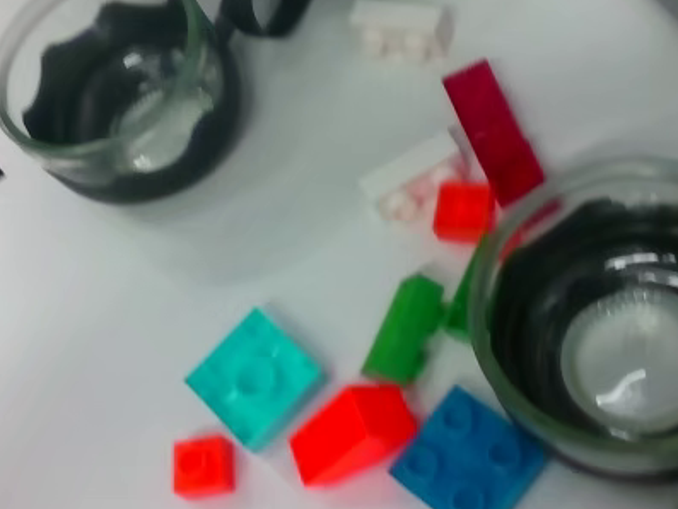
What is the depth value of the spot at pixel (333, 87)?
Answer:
34.3 cm.
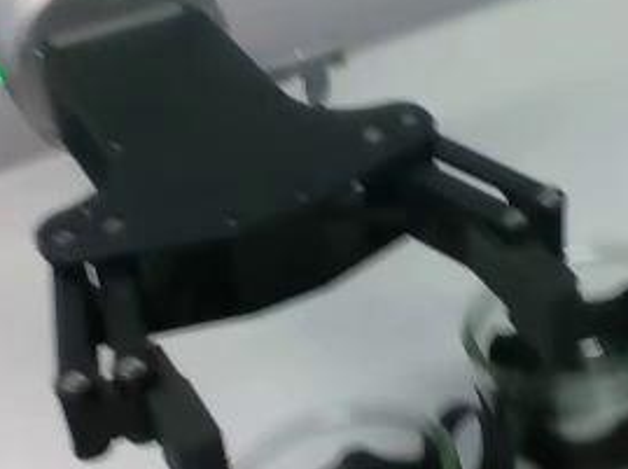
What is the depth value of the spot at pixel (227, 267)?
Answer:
32.8 cm.
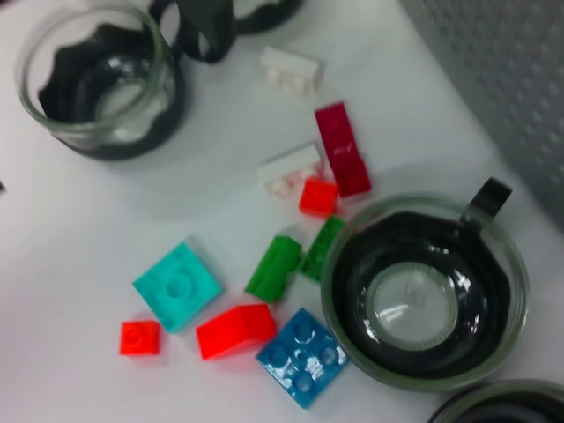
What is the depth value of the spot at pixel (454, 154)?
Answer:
26.4 cm.
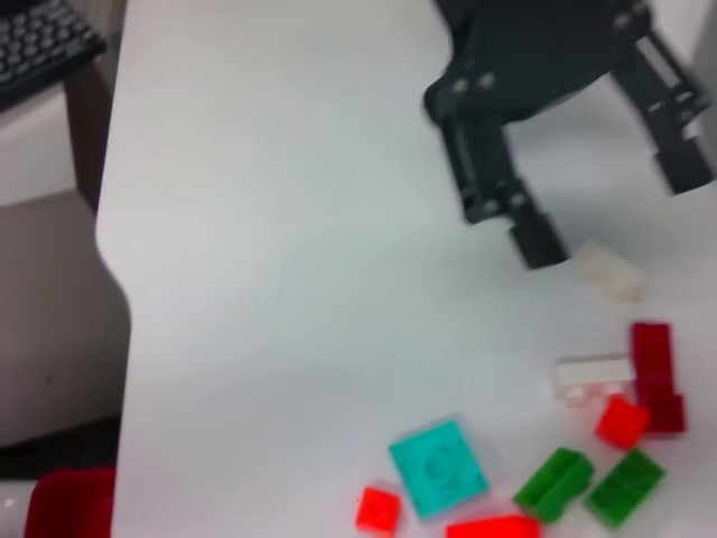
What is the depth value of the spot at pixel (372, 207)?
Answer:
34.7 cm.
